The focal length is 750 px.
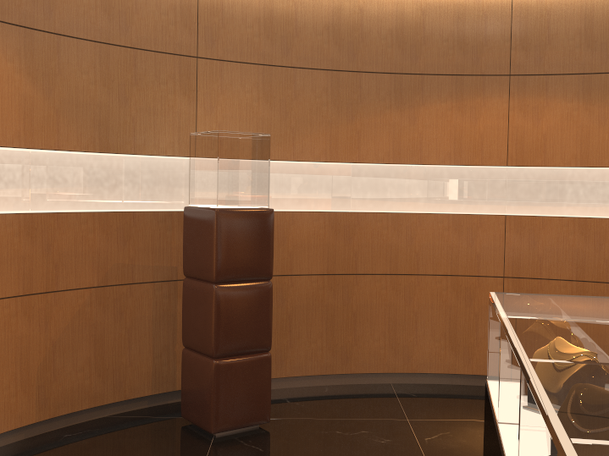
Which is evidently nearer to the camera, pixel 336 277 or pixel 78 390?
pixel 78 390

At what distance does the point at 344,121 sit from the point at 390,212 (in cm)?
84

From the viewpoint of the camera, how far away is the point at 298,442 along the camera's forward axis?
16.0 feet

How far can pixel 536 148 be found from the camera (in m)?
6.07

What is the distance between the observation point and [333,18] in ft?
19.8

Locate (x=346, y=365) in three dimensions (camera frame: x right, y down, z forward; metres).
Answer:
(0.35, 1.14, 6.23)

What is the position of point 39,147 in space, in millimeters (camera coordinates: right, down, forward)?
(-1675, -509, 4788)

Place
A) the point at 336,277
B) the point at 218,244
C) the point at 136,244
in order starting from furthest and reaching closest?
the point at 336,277 > the point at 136,244 > the point at 218,244

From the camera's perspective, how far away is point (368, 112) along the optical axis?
6.14 metres

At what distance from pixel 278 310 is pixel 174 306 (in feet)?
2.87

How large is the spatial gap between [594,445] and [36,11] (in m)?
4.43

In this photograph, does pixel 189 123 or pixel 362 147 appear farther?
pixel 362 147

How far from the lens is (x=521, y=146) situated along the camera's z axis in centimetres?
610

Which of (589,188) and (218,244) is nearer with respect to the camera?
(218,244)

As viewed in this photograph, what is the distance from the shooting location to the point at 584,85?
234 inches

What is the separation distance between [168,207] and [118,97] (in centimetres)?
87

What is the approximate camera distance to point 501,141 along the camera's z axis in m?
6.13

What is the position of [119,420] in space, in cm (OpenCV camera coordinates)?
(-128, 134, 526)

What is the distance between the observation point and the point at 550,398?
154 centimetres

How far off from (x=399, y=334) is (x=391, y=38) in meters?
2.46

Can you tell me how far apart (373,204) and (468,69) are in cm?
136

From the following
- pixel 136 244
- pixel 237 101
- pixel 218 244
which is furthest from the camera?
pixel 237 101

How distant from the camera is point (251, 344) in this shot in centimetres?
501
